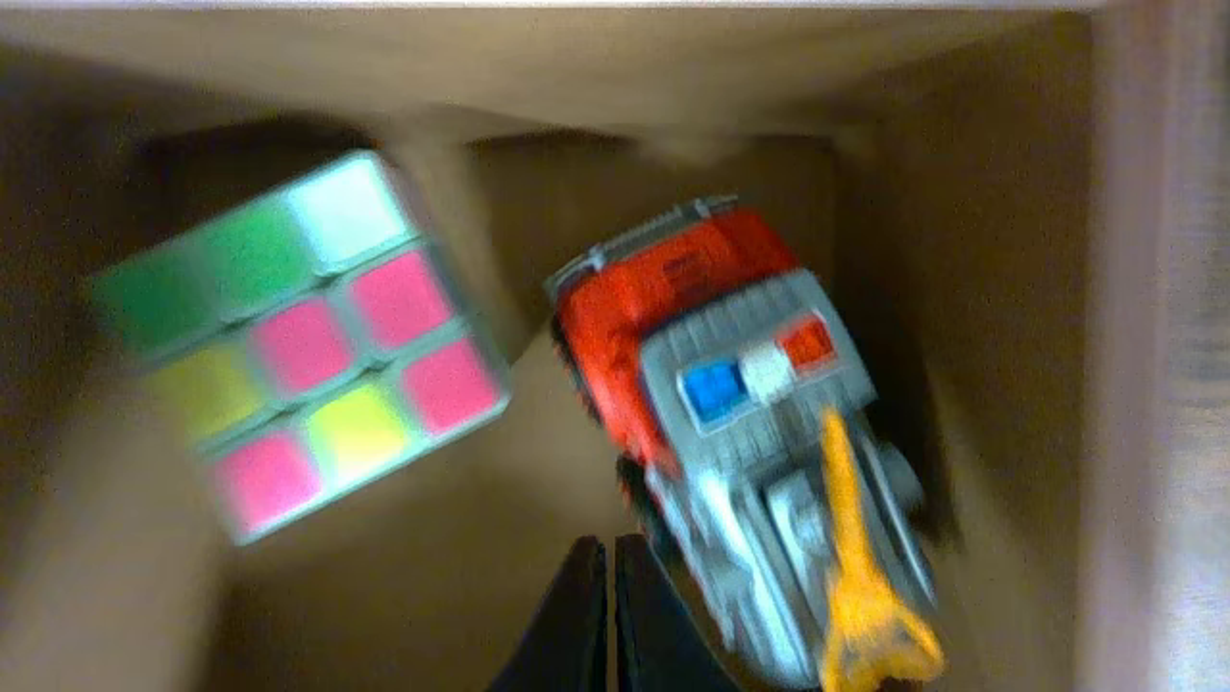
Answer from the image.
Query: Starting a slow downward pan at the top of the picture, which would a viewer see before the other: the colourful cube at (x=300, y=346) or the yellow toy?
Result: the colourful cube
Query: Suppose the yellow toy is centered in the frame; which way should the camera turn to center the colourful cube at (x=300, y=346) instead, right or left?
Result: left
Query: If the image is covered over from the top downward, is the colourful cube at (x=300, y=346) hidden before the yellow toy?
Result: yes
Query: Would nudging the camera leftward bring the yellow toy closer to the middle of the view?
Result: no
